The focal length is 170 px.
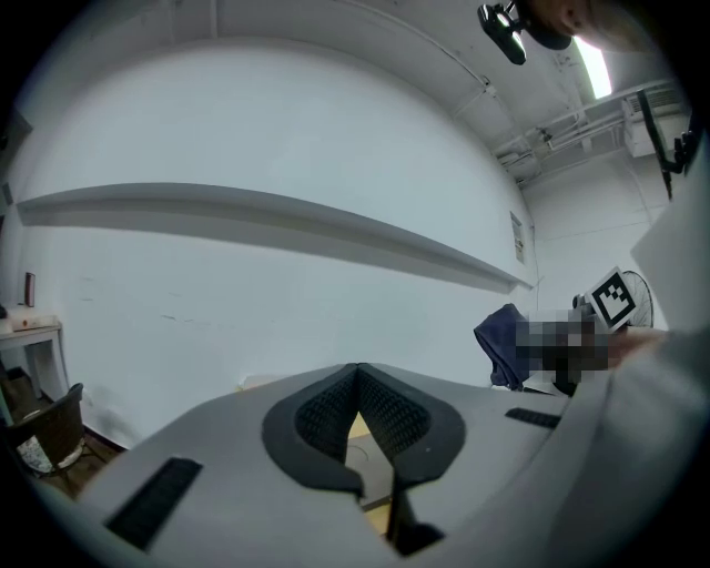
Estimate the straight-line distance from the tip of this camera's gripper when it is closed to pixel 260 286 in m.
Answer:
0.636

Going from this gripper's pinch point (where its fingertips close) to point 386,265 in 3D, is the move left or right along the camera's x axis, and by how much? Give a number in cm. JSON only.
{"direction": "right", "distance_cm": 15.2}

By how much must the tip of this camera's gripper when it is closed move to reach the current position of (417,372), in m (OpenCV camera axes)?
(0.364, 0.463, 0.784)

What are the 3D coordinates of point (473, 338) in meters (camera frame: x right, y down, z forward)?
(0.925, 0.421, 1.120)

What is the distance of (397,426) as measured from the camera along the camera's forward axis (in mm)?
69

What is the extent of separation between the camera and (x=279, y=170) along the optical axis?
19.73 inches

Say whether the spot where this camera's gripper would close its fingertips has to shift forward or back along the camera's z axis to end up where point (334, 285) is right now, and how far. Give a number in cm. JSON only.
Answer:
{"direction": "forward", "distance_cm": 61.8}

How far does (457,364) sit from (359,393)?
1305mm

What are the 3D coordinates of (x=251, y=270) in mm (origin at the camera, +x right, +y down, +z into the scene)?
(-411, -60, 602)

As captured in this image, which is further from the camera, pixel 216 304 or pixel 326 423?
pixel 216 304

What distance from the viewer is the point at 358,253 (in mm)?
774

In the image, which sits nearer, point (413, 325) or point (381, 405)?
point (381, 405)

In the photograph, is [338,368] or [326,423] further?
[338,368]

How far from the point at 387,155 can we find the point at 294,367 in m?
1.068

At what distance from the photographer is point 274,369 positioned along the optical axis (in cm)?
61.5

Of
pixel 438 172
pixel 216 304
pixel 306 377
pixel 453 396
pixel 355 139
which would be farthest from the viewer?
pixel 438 172

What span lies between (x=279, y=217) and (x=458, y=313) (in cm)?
121.2

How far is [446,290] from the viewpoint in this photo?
3.273ft

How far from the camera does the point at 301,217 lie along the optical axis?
66.7 centimetres

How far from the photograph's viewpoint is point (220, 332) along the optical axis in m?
0.544

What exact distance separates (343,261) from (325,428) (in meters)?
0.697

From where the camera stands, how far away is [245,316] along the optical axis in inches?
23.14

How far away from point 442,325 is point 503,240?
3.219ft

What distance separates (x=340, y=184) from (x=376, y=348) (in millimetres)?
752

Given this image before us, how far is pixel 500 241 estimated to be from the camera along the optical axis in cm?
110.8

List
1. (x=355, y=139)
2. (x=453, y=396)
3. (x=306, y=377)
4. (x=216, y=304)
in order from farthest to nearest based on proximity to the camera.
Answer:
(x=355, y=139)
(x=216, y=304)
(x=306, y=377)
(x=453, y=396)

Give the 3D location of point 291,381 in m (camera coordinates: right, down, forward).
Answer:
(-0.036, 0.054, 0.084)
